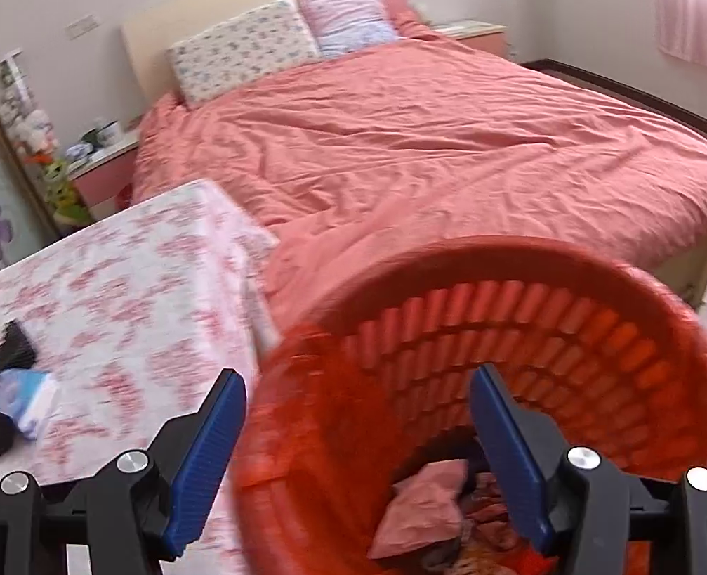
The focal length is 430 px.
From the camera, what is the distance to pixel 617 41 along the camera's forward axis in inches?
75.98

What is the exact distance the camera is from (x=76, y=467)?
21.5 cm

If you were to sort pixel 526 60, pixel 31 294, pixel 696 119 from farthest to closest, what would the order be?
1. pixel 526 60
2. pixel 696 119
3. pixel 31 294

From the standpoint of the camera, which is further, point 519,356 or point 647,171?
point 647,171

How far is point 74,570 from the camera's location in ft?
0.532

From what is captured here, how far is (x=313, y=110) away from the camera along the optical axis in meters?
1.390

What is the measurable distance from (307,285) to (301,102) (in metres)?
1.059

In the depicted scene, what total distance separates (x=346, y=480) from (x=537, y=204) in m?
0.605

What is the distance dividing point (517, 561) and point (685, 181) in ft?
2.610

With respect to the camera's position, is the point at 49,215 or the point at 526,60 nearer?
the point at 49,215

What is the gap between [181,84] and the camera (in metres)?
1.742

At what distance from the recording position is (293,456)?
0.225 metres

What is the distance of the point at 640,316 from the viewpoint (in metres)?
0.238

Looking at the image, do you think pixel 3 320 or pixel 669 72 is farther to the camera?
pixel 669 72

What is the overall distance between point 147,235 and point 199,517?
39.3 centimetres

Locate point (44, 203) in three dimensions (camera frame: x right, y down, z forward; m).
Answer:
(-1.823, -0.468, 2.047)

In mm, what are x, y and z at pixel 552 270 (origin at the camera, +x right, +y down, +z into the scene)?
(140, -11, 283)

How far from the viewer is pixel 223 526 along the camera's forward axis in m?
0.182

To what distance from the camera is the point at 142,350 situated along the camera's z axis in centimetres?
28.3

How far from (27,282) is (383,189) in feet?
2.232

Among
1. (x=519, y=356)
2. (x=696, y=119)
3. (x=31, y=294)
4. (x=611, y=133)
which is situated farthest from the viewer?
(x=696, y=119)

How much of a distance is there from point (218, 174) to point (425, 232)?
26.42 inches

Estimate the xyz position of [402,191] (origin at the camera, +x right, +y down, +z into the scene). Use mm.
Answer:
(98, -191, 849)
